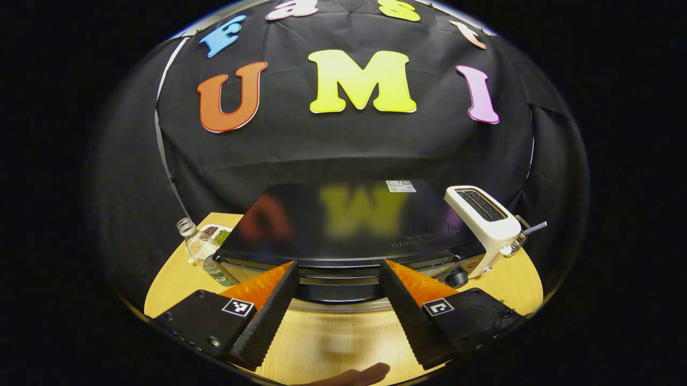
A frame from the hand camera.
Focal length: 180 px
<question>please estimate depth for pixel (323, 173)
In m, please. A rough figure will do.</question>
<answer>0.57 m</answer>
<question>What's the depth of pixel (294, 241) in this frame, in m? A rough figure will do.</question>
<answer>0.17 m</answer>
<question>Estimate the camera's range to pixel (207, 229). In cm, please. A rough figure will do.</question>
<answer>44 cm</answer>
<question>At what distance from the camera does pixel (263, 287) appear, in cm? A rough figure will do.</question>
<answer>9 cm</answer>
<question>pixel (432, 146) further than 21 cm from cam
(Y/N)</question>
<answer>Y</answer>
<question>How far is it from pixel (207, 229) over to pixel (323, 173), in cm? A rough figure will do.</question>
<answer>47 cm</answer>
